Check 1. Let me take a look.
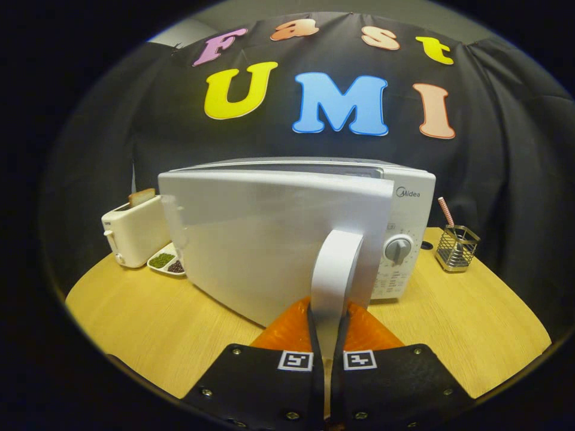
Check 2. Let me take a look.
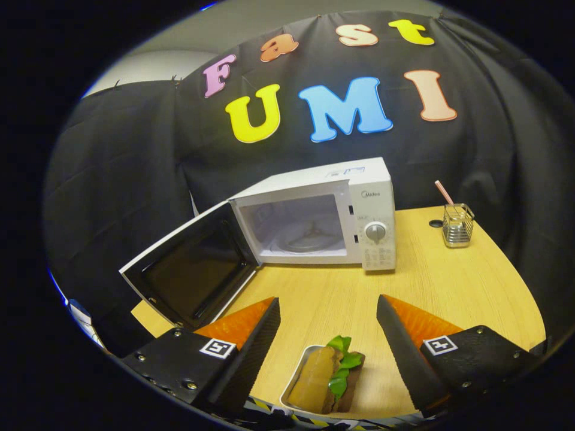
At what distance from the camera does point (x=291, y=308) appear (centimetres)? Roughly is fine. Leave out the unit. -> 39
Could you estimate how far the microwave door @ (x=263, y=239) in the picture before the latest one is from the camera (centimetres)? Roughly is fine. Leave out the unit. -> 16
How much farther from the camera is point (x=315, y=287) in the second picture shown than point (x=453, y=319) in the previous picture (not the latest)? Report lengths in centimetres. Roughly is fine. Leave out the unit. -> 24
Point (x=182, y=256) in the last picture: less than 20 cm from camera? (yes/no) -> no
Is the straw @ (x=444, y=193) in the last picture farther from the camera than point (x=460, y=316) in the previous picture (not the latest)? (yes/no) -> yes
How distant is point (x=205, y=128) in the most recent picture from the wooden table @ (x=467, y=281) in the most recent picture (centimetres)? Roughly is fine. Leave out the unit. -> 136
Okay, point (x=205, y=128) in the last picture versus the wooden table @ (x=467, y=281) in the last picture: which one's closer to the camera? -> wooden table @ (x=467, y=281) in the last picture
